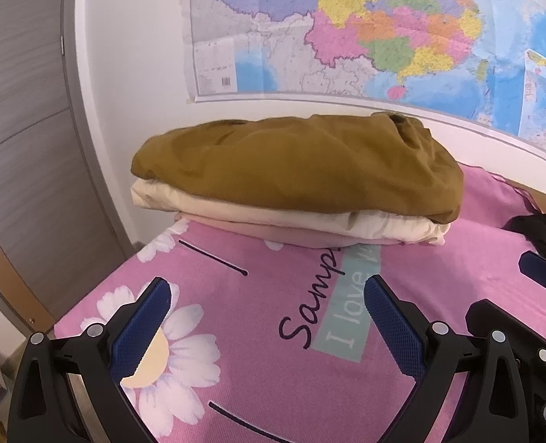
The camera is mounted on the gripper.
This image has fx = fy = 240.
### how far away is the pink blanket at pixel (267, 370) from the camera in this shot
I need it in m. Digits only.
0.184

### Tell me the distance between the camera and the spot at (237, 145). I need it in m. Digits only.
0.303

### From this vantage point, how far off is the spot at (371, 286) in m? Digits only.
0.104

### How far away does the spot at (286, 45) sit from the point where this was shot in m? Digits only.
0.401

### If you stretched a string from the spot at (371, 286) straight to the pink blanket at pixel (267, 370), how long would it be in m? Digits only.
0.138

